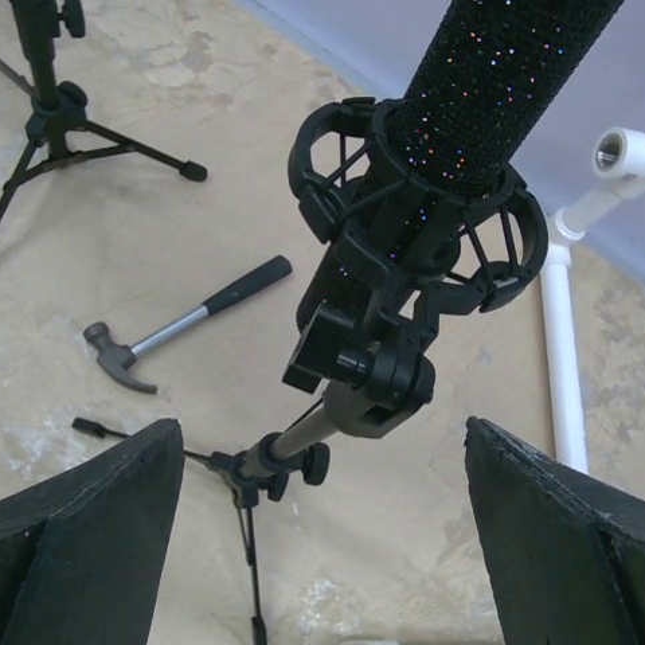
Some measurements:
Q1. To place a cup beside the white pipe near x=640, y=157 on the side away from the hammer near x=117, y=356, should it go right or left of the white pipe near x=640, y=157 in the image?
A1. right

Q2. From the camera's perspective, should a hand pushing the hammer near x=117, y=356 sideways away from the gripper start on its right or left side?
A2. right

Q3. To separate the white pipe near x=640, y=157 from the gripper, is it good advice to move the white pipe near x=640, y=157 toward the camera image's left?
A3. no

